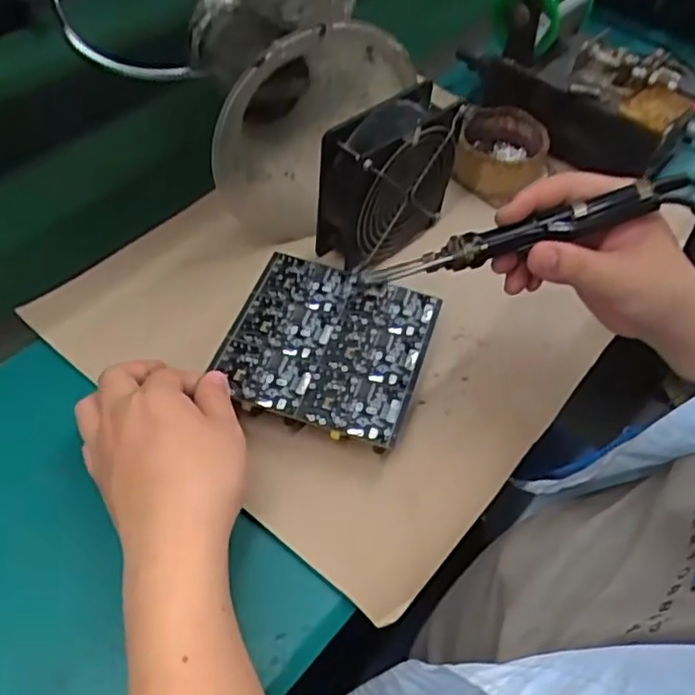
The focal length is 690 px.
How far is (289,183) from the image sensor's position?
1.930 feet

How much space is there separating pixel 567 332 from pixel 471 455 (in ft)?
0.487

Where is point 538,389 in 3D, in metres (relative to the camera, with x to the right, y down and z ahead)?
(0.148, 0.033, 0.532)

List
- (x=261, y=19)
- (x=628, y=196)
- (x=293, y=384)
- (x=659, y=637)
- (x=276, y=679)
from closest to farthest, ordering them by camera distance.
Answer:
(x=659, y=637) < (x=276, y=679) < (x=628, y=196) < (x=293, y=384) < (x=261, y=19)

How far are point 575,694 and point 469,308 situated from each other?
33.7 centimetres

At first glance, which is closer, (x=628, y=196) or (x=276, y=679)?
(x=276, y=679)

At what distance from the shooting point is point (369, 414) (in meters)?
0.455

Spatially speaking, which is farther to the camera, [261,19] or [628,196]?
[261,19]

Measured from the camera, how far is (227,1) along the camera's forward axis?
1.858 feet

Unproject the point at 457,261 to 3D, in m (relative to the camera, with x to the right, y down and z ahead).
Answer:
(0.068, -0.053, 0.432)

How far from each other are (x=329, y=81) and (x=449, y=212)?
6.02 inches

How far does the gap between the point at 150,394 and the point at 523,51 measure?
474 millimetres

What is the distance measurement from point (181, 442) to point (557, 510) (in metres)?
0.254

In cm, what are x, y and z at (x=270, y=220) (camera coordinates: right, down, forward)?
(-6.5, -10.6, 57.9)

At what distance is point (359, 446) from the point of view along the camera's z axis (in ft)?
1.522

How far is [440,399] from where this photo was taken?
0.502 metres

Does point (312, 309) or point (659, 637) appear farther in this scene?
point (312, 309)

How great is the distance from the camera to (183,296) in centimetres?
56.7

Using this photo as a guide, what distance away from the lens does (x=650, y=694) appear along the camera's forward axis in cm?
21.3

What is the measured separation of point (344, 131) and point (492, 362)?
0.205 m

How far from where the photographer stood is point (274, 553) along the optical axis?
1.354ft

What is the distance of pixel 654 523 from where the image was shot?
33.8 cm

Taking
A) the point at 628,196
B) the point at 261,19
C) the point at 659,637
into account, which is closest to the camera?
the point at 659,637
